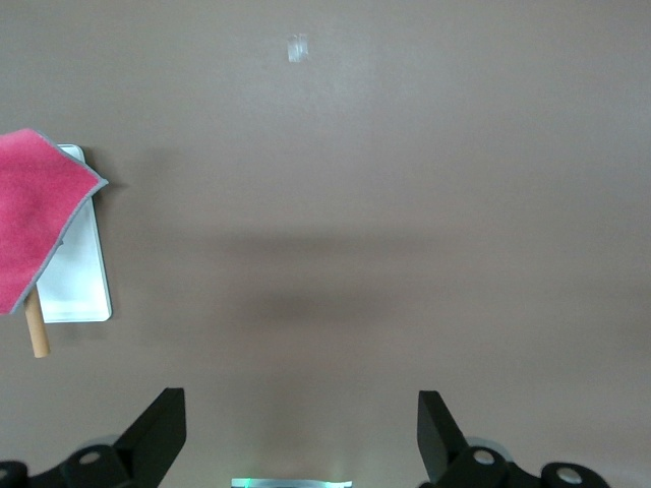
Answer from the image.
- What's the distance to point column 590, row 49 from the camera position? In centimetres, please. Just the number.
= 47.6
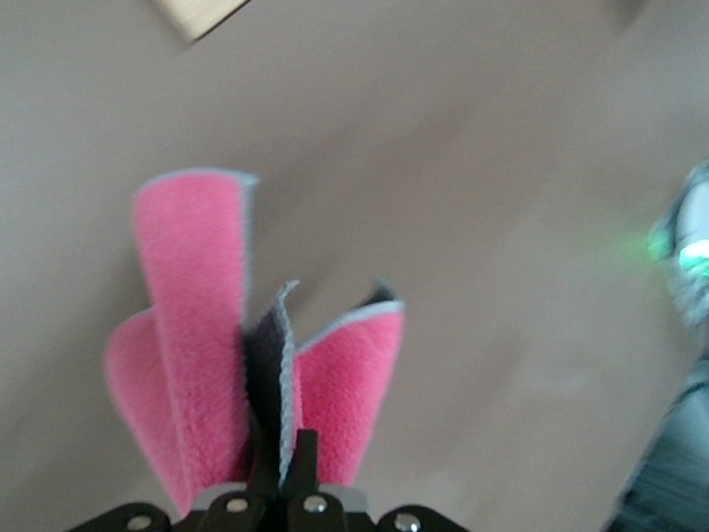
- What's the distance to point column 618, row 323 from the camera position? In centimetres, please. Just the number.
= 81.4
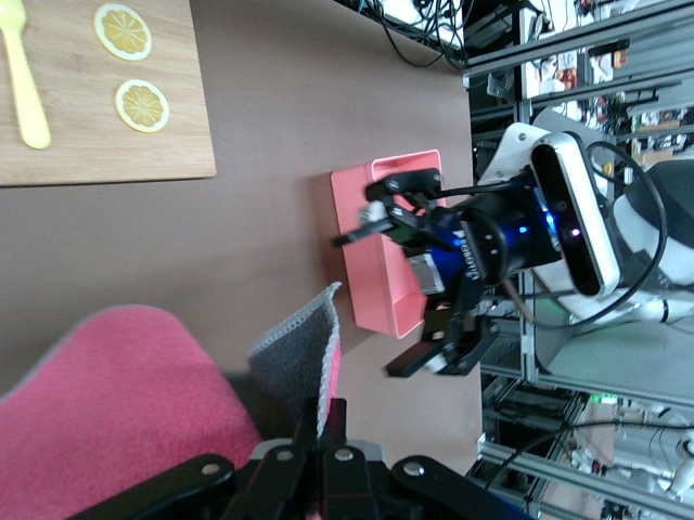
- What's the distance to point column 264, row 121 from the camera position? In centimetres, please. Just the number.
= 63.2
